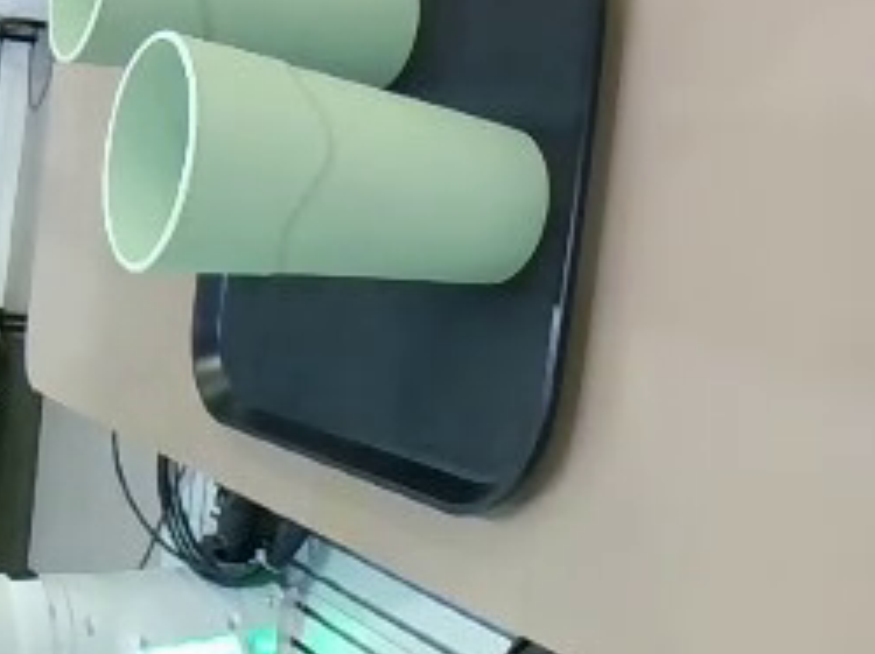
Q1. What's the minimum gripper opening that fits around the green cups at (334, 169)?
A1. It's about 0.074 metres across.

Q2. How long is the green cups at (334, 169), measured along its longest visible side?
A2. Maybe 0.172 metres.

